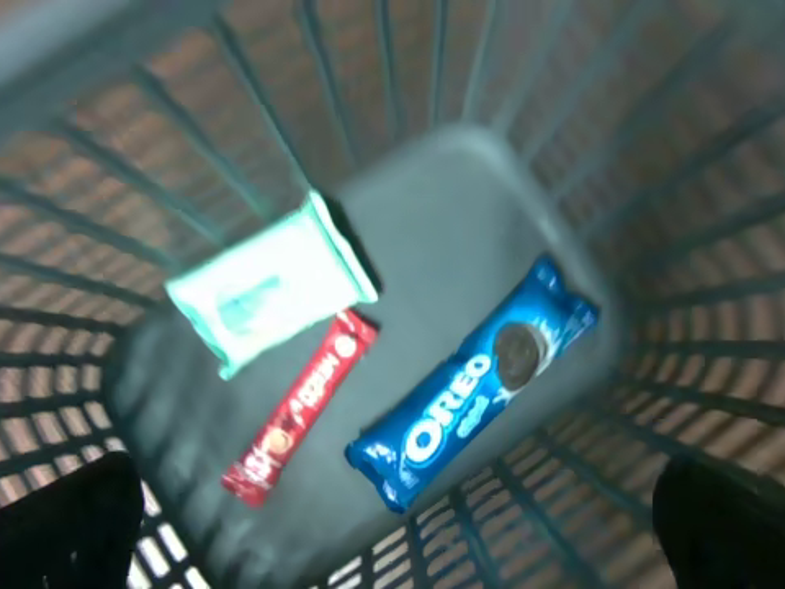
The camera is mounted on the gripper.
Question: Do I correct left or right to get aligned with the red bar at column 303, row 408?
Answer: Left

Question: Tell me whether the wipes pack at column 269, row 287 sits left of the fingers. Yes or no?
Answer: Yes

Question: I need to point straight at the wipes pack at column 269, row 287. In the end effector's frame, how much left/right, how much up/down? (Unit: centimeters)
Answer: Left 8.9 cm, down 8.8 cm

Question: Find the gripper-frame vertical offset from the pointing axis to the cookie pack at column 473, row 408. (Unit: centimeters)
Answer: Down 15.8 cm

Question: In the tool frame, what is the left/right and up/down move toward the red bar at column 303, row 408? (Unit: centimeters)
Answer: Left 6.6 cm, down 17.1 cm

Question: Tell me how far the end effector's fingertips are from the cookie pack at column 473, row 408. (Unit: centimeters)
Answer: 27.8 cm

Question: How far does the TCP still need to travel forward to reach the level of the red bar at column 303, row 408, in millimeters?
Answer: 240 mm

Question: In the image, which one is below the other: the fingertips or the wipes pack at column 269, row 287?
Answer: The fingertips

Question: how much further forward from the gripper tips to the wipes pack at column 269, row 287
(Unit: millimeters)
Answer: 270 mm

